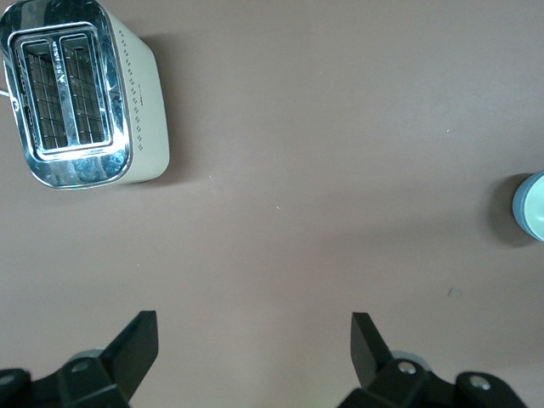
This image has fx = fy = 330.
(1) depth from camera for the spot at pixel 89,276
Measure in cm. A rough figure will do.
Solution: about 66 cm
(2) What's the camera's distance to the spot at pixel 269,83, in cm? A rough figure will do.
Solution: about 60 cm
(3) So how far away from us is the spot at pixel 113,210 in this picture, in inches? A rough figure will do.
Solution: about 25 in
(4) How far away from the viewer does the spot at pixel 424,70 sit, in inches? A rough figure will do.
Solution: about 23 in
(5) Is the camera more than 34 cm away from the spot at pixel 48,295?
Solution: yes
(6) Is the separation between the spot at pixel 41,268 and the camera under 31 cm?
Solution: no
